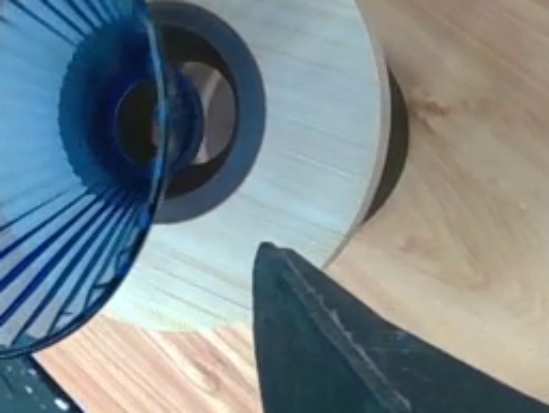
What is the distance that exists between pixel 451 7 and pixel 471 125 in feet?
0.149

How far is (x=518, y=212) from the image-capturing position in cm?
36.6

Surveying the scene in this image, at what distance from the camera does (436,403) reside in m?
0.087

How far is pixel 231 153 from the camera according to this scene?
0.800ft

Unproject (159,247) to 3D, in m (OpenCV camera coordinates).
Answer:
(-0.032, 0.011, 0.253)

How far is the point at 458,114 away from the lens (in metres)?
0.369

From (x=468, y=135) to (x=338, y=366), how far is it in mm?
282

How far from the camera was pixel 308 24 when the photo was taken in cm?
23.5

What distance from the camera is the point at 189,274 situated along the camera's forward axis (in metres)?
0.250

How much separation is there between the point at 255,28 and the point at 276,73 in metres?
0.013

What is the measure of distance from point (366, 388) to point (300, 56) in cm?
15.6

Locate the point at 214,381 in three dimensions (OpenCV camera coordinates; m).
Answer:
(-0.028, 0.076, 0.407)

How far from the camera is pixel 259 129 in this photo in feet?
0.791

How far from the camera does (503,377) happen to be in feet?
1.224

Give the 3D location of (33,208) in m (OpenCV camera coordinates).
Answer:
(-0.057, 0.001, 0.210)

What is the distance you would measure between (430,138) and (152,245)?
15.6 centimetres

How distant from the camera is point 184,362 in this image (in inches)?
16.18

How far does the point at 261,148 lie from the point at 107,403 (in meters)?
0.224
